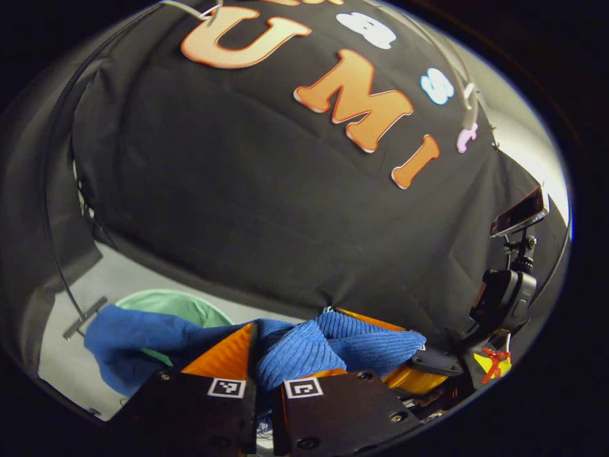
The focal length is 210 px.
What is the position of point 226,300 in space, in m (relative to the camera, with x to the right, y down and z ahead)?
(-0.383, 0.419, 0.910)

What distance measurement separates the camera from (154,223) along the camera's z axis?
60.3 centimetres

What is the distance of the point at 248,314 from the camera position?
3.136ft

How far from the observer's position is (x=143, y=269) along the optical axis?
66.7 centimetres

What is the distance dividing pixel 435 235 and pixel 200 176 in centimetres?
101.4

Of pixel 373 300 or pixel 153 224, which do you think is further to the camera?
pixel 373 300

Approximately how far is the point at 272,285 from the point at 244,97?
867mm

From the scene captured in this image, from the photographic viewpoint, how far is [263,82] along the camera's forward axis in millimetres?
407

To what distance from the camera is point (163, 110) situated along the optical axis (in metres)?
0.378

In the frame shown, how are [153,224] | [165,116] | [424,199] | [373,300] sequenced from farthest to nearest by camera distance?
[373,300] → [424,199] → [153,224] → [165,116]

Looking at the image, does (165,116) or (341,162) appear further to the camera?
(341,162)

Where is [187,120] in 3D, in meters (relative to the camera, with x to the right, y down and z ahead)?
(-0.311, -0.355, 0.424)

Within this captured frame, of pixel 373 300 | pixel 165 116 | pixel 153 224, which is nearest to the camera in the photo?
pixel 165 116

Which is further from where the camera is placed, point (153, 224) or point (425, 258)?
point (425, 258)

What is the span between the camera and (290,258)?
82.4 cm

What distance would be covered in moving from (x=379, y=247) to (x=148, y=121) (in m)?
1.011

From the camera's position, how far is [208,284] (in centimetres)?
83.8

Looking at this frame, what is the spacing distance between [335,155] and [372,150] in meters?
0.143

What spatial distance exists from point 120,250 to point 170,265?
0.253 m

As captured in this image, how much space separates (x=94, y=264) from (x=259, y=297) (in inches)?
32.04

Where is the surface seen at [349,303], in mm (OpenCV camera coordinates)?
(267, 465, 1038)

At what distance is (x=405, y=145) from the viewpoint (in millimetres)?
619

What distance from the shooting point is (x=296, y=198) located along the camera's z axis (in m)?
0.664
